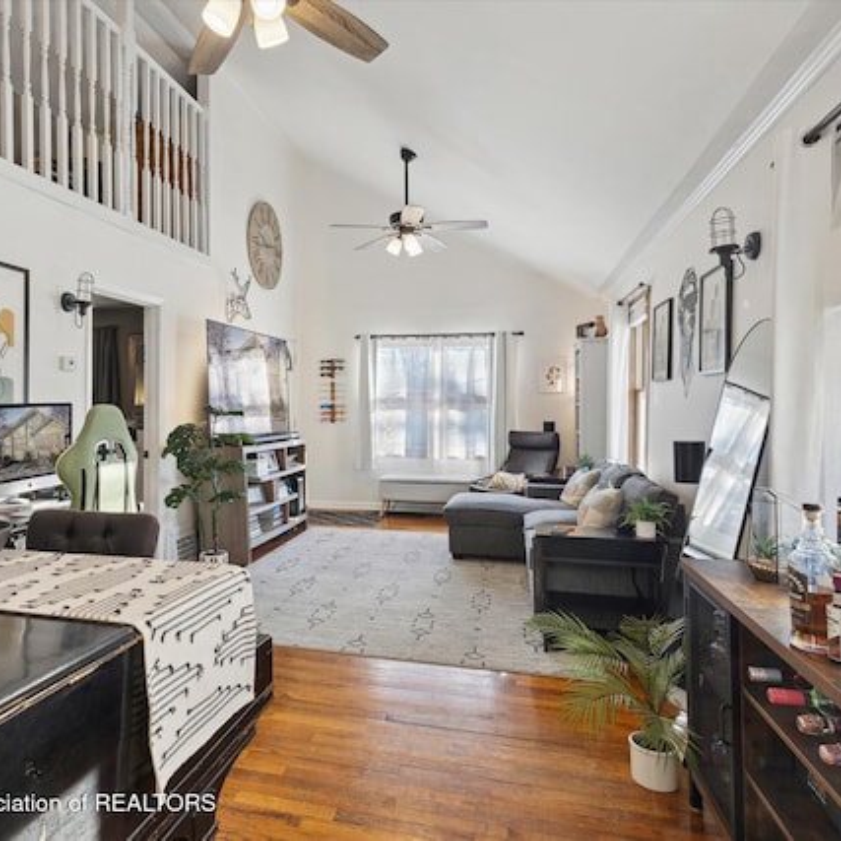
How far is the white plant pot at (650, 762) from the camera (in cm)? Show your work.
Edges: (639, 734), (639, 786)
Actual size ≈ 17.6 cm
Size in pixels = 786 - 734 = 52 px
Focal length ≈ 610 px
Depth = focal length * actual size / size in pixels = 610 * 17.6 / 52 = 206.5 cm
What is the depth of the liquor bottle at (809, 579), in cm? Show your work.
Edges: (809, 503), (809, 652)
Actual size ≈ 31.3 cm
Size in pixels = 652 - 503 = 149 px
Depth = focal length * actual size / size in pixels = 610 * 31.3 / 149 = 128.1 cm
